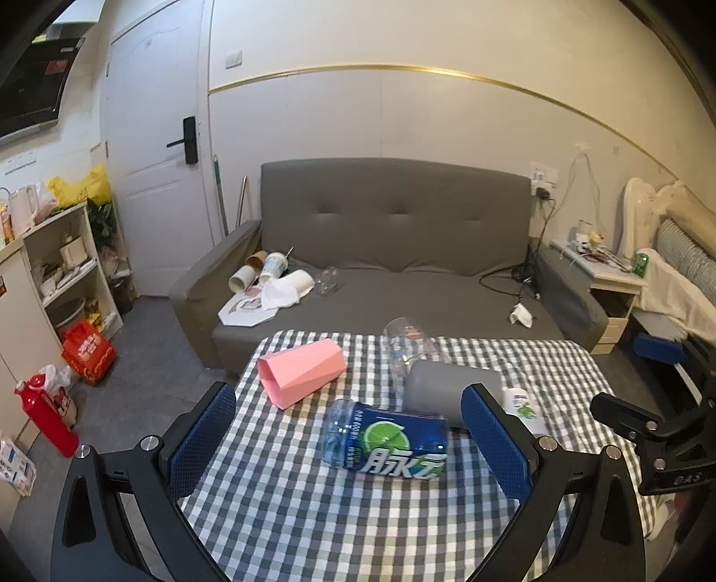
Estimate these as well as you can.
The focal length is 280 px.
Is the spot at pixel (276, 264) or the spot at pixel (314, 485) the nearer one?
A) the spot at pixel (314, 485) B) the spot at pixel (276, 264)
A)
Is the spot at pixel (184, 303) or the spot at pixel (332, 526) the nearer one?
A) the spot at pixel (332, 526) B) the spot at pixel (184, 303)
A)
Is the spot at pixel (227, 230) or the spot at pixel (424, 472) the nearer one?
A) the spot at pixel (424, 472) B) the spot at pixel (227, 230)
A)
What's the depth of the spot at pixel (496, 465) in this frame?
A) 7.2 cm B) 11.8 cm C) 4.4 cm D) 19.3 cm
A)
